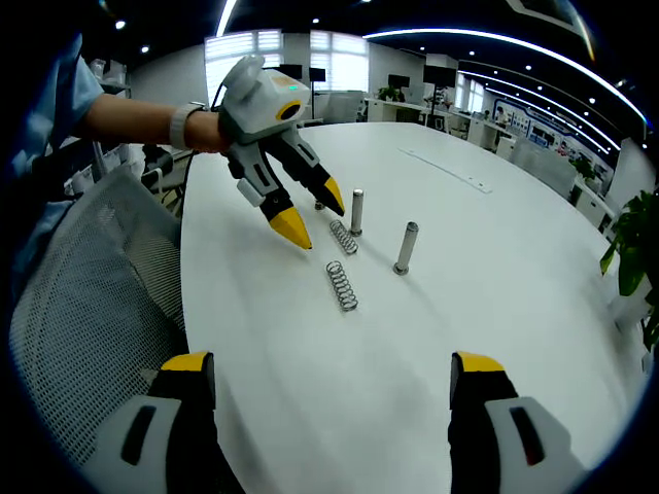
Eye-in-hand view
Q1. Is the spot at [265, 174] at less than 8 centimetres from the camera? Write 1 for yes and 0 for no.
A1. 0

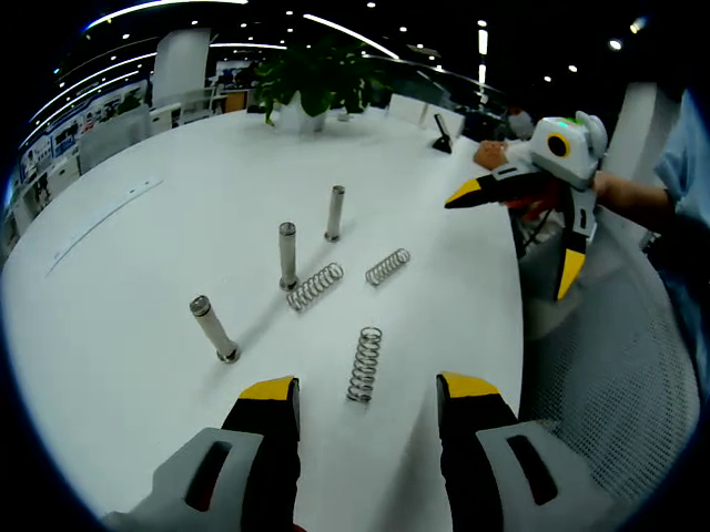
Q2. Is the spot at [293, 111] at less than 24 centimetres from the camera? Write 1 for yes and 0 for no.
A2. 0

